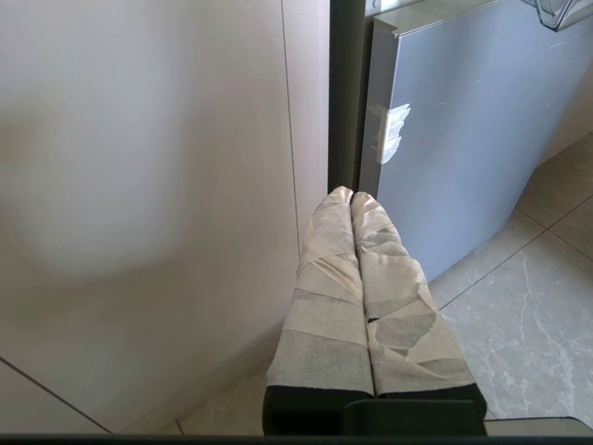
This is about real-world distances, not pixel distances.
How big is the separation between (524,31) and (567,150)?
1105mm

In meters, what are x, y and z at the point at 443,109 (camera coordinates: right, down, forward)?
(0.222, -0.172, 0.609)

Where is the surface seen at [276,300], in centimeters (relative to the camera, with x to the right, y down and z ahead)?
(-4.0, 15.9, 84.7)

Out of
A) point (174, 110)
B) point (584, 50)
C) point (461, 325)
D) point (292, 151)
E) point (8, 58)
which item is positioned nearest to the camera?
point (8, 58)

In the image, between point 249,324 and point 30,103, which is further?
point 249,324

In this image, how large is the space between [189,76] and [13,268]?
284mm

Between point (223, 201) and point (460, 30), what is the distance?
38.7cm

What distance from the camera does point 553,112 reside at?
879mm

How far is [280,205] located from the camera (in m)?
0.66

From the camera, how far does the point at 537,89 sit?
0.76 meters

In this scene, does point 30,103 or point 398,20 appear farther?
point 398,20

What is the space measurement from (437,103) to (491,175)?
1.229ft

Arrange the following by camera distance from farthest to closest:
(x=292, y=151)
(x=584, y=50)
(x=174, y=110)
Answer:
(x=584, y=50)
(x=292, y=151)
(x=174, y=110)

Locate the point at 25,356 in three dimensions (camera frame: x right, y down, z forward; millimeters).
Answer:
(-354, 175, 548)

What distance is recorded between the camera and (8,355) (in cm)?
53.1

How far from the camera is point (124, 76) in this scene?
39.4cm

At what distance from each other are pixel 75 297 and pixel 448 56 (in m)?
0.58

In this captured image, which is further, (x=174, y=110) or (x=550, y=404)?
(x=550, y=404)

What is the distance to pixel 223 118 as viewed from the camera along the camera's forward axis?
0.49 meters

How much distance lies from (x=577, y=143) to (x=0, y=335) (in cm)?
179.2

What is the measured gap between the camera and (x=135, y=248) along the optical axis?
1.768 feet

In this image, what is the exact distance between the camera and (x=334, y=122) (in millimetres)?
616

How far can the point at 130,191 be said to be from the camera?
0.48 metres
